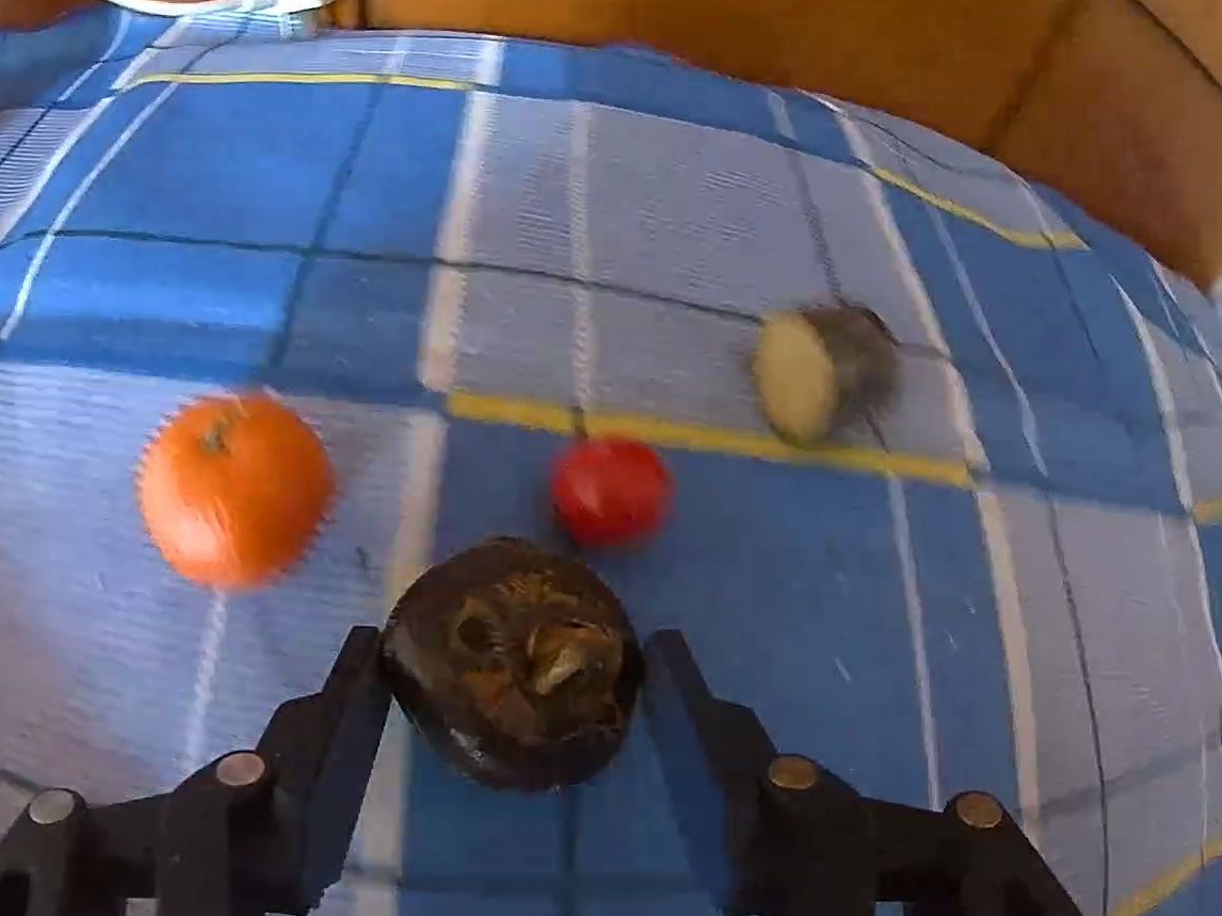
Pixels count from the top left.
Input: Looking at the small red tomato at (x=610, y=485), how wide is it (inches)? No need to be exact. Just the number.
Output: 1
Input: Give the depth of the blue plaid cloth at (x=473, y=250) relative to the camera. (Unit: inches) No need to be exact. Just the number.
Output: 7
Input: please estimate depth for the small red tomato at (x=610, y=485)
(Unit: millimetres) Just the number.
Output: 137
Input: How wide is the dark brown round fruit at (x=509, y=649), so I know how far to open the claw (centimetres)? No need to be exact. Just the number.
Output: 4
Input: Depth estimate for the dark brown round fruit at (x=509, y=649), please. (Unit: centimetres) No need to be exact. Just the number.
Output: 10
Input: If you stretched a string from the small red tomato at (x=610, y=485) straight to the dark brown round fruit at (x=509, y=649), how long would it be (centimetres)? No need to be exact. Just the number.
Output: 5
